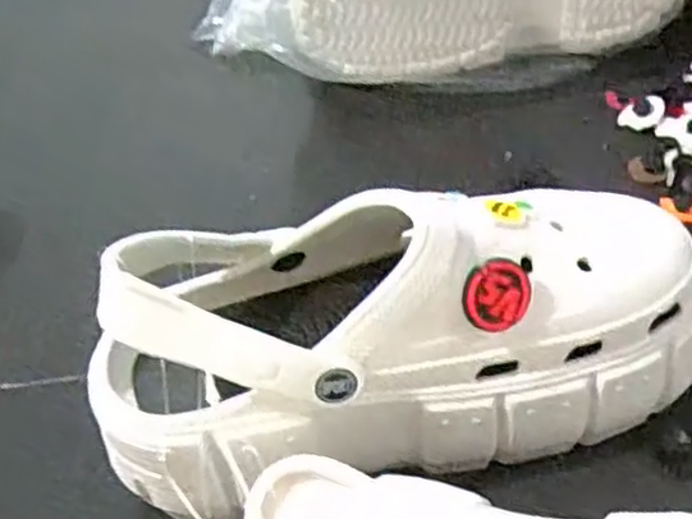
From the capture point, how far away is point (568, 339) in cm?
32.2

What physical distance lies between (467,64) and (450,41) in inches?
0.75

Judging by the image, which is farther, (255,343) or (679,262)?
(679,262)

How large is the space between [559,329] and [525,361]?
0.062 feet

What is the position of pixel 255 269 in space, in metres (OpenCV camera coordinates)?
(-0.037, 0.004, 0.360)

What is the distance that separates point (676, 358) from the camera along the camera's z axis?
13.56 inches

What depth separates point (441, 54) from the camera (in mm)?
569

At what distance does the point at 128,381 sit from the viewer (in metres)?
0.34

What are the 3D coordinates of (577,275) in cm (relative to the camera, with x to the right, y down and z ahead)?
(9.0, 0.6, 32.5)

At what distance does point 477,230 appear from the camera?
31.2 centimetres

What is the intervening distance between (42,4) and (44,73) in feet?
0.23

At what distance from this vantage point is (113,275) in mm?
302

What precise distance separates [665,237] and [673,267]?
15 mm

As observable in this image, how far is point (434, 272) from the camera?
0.984 feet

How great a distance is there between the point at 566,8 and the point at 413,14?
0.323 feet

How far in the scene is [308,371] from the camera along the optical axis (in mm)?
303

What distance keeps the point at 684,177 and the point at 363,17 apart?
0.739 ft

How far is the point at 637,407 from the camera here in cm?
34.7

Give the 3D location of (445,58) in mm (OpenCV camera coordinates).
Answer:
(67, -134, 570)

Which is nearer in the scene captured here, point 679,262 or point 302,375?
point 302,375
